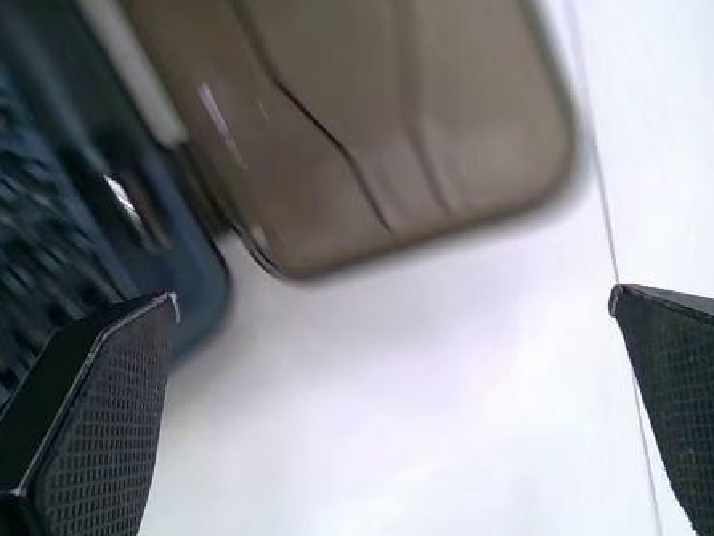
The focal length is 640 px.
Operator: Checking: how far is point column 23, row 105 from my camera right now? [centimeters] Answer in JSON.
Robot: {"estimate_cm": 13.7}
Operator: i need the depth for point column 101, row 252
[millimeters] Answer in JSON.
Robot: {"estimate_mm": 148}
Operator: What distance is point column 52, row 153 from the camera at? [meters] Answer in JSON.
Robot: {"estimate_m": 0.141}
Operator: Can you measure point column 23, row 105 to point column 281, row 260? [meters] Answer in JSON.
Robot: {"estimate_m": 0.071}
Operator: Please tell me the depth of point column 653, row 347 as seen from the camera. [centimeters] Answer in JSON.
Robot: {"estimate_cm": 9.4}
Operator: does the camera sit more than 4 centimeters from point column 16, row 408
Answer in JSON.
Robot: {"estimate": true}
